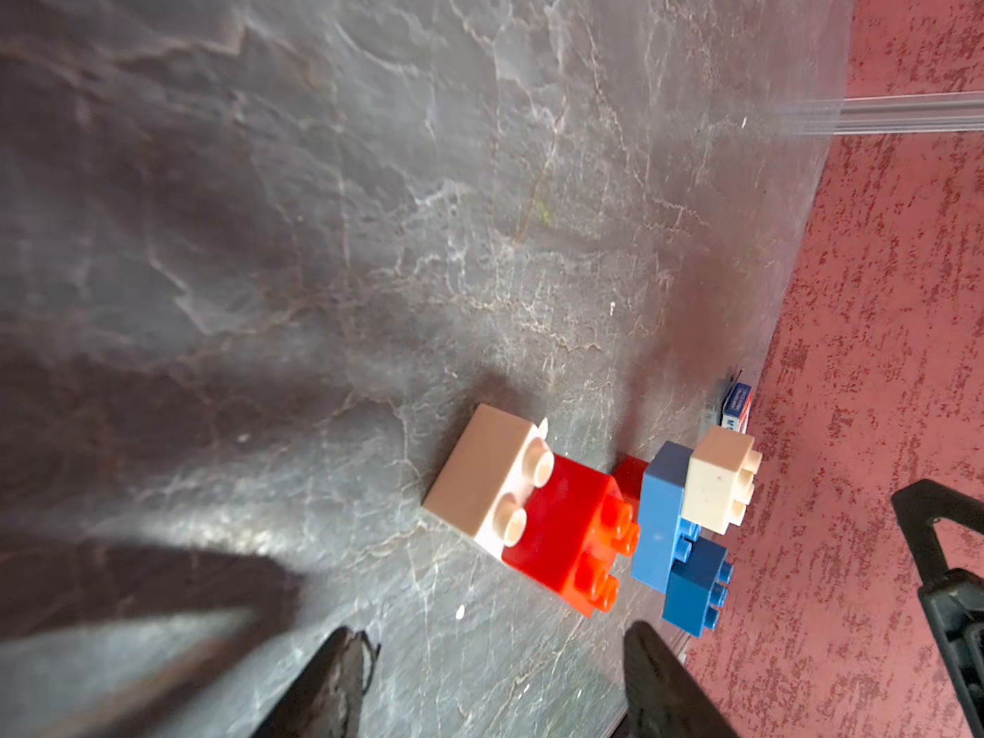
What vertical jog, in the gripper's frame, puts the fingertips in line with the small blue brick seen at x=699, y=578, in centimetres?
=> The up/down move of the end effector in its own frame that lines it up with the small blue brick seen at x=699, y=578 is 9.4 centimetres down.
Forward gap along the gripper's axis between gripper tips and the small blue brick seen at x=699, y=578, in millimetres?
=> The small blue brick seen at x=699, y=578 is 101 millimetres ahead.
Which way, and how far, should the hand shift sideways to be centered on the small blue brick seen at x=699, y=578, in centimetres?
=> About 10.0 centimetres right, I think.
